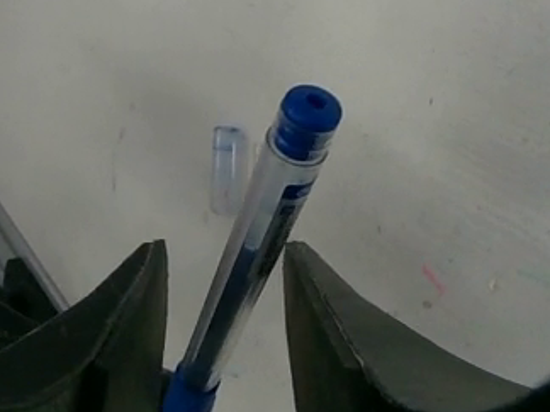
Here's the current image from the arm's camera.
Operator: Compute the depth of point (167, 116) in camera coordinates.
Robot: 36.4 centimeters.
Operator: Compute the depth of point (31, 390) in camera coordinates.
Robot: 7.1 centimeters.
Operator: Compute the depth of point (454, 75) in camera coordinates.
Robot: 23.1 centimeters.
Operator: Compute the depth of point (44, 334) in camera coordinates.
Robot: 9.3 centimeters.
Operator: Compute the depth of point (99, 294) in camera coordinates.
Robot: 10.9 centimeters.
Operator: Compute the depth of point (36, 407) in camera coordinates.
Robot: 6.1 centimeters.
